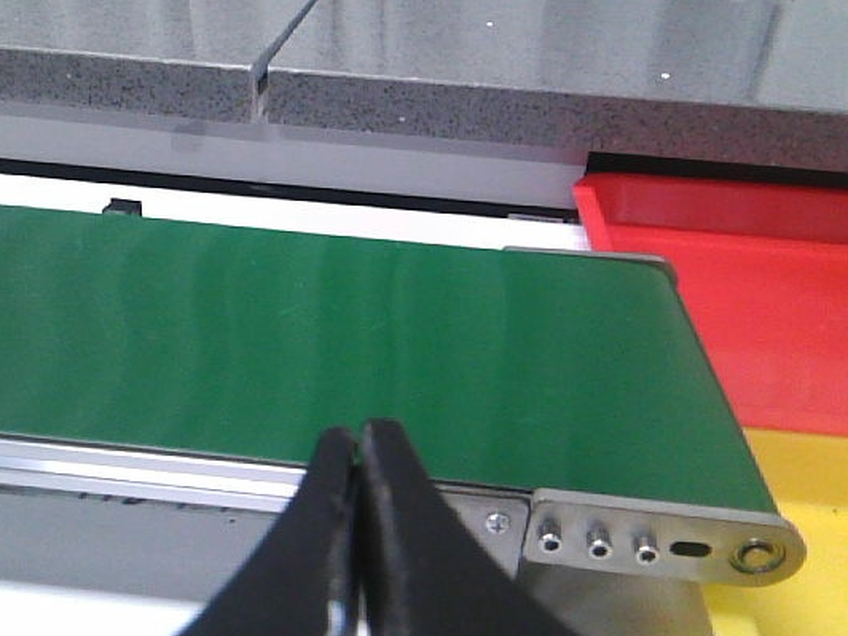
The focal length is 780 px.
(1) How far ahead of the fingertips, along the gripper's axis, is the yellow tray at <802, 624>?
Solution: About 12.3 cm along the axis.
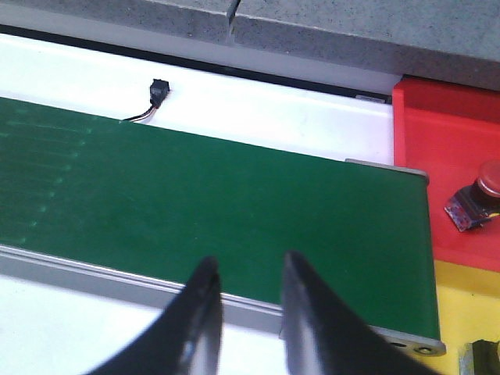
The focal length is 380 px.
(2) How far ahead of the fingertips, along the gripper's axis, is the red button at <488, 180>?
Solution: About 23.5 cm along the axis.
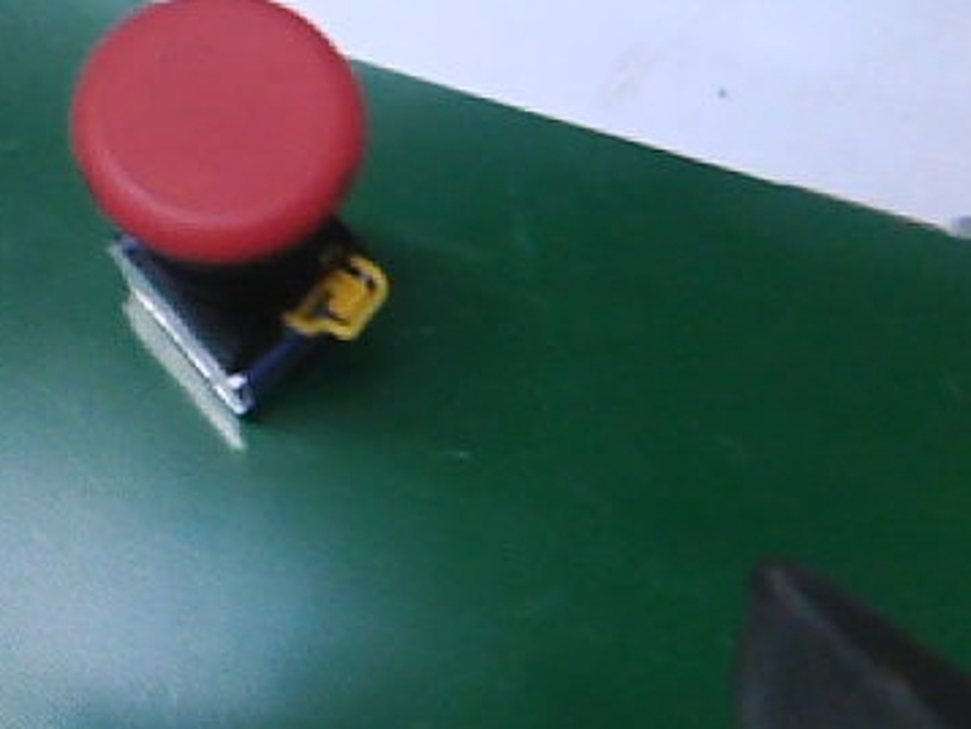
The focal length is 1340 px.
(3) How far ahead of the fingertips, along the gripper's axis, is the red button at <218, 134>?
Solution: About 6.1 cm along the axis.
